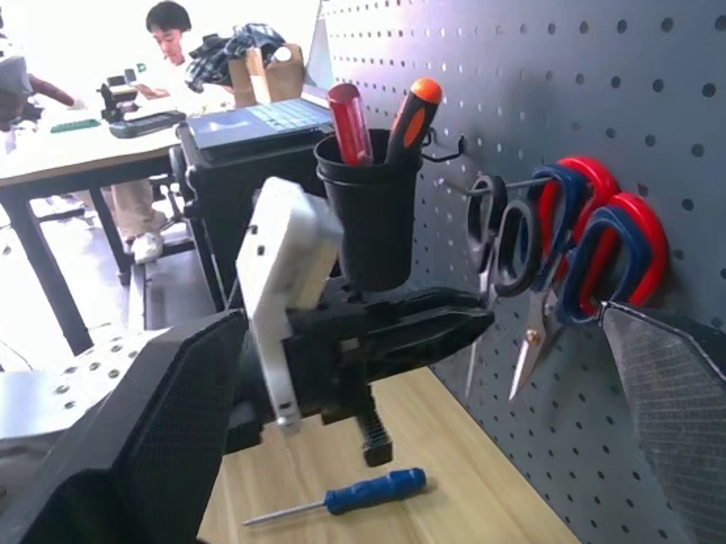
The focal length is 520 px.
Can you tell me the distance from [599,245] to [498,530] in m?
0.250

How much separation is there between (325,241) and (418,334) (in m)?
0.076

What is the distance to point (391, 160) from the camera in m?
0.361

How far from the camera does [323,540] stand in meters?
0.405

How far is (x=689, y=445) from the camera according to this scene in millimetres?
76

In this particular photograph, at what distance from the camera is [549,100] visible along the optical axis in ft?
0.978

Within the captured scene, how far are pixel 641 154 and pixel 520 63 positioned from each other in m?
0.106

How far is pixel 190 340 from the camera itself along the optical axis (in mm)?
86

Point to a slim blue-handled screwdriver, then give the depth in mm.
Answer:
(345,493), 427 mm

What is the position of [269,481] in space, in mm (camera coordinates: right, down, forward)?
(-85, 190, 467)

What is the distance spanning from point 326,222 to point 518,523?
12.47 inches

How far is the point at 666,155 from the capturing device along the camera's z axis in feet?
0.764

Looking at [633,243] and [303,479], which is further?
[303,479]

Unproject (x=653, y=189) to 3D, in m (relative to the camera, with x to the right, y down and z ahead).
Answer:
(0.139, -0.040, 0.244)

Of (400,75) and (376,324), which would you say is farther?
(400,75)

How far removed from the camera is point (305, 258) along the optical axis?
20.2 cm

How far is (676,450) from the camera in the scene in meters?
0.080

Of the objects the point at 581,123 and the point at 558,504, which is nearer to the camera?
the point at 581,123
